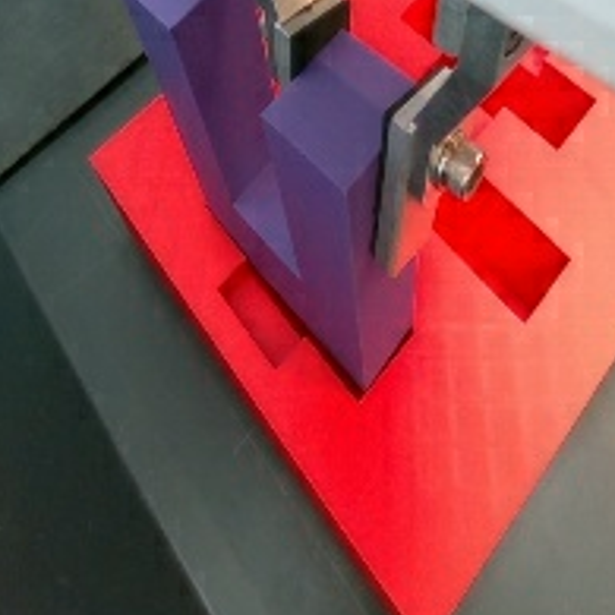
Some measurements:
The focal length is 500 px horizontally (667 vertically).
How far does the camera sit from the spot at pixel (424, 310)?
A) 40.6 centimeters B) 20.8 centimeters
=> B
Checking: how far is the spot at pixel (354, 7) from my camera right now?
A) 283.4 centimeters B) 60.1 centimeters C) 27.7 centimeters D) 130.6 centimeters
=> C
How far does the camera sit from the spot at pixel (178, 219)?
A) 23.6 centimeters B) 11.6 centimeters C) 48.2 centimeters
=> A
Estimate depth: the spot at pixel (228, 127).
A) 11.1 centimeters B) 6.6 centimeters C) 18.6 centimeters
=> C
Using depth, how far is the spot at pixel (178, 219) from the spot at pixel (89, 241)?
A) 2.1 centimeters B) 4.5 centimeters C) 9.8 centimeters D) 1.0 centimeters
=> C
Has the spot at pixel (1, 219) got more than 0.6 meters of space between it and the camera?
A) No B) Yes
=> A
